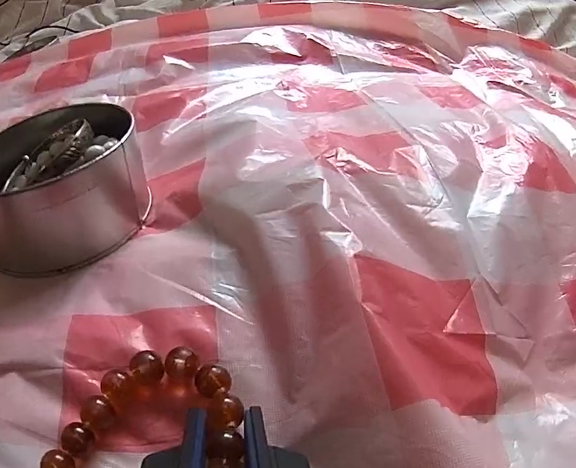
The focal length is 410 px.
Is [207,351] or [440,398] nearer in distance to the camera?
[440,398]

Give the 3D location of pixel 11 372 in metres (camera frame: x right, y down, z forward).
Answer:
(-0.099, 0.046, 0.115)

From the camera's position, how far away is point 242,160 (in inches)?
8.02

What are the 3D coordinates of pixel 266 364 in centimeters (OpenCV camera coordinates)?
(-0.7, 4.2, 12.8)

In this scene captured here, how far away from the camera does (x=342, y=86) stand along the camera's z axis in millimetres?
316

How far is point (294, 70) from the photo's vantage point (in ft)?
1.116

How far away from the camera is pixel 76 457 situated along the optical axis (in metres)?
0.099

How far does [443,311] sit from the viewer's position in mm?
137

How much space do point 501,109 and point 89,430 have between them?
1.106 ft

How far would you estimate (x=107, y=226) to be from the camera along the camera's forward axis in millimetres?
174

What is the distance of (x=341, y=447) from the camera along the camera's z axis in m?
0.104

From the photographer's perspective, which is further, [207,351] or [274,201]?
[274,201]

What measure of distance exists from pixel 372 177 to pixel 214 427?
0.414 ft

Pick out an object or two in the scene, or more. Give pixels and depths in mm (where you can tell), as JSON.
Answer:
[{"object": "tin", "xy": [57, 195], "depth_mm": 149}, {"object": "amber bead bracelet", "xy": [117, 408]}]

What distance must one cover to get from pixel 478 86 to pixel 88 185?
1.218 ft

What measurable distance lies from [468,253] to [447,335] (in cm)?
4.5

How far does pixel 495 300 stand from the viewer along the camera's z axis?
0.148 meters
